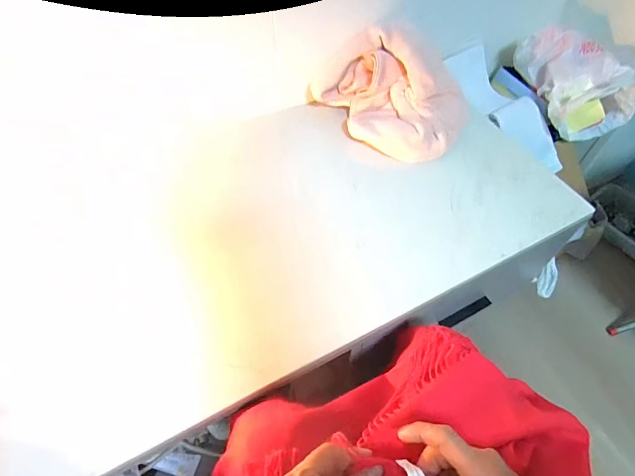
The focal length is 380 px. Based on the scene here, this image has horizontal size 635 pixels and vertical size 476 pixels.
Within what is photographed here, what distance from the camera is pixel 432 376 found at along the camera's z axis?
1.408ft

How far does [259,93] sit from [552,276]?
34.14 inches

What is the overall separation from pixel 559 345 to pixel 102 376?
0.970 meters

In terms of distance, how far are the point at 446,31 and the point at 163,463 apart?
1078mm

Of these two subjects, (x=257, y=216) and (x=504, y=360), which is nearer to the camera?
(x=257, y=216)

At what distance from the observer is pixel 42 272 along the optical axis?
0.607 meters

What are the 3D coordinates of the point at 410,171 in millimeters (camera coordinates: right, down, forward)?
(182, -128, 721)

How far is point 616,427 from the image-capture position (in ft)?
2.739

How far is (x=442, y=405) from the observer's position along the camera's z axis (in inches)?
15.82

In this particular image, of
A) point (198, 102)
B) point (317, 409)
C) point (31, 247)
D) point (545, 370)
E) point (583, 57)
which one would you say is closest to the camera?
point (317, 409)

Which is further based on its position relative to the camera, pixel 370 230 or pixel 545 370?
pixel 545 370

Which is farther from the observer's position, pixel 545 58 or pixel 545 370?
pixel 545 370

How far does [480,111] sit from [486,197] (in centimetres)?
30.5

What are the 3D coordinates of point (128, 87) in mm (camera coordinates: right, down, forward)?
(-482, -388, 1031)

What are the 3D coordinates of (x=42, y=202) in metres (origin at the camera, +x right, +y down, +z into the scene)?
(-0.458, -0.061, 0.686)

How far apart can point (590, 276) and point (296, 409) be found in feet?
3.461

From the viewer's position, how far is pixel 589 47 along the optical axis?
798mm

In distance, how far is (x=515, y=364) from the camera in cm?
94.1

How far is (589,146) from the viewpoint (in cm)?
96.7

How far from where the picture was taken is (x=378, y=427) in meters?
0.374

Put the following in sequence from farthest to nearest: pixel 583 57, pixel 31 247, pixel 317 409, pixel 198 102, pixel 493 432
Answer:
pixel 198 102
pixel 583 57
pixel 31 247
pixel 317 409
pixel 493 432

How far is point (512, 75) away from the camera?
894mm

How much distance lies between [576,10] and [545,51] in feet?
0.455
